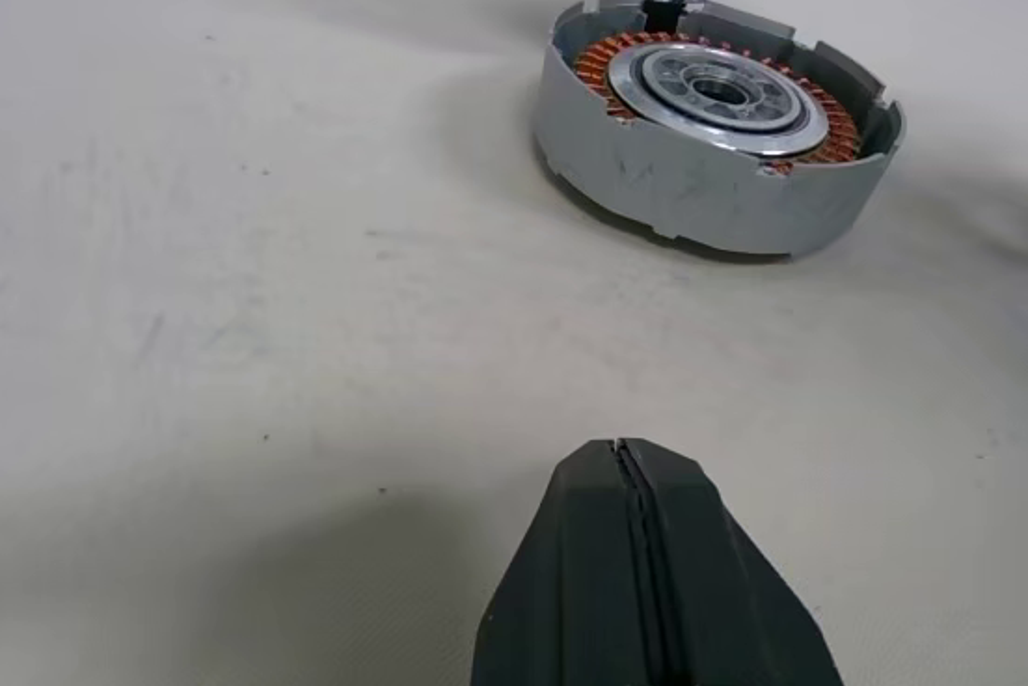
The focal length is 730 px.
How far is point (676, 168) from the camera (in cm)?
16.5
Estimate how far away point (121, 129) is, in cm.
17.5
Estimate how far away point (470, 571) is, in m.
0.11
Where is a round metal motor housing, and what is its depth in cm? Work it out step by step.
Location: (727, 194)
Edge pixels: (545, 74), (877, 179)
Apparent span = √((877 - 545)² + (179 - 74)²) = 348 px
Actual span ≈ 8.5 cm
Distance from the camera = focal length × actual span / apparent span = 730 × 8.5 / 348 = 17.8 cm
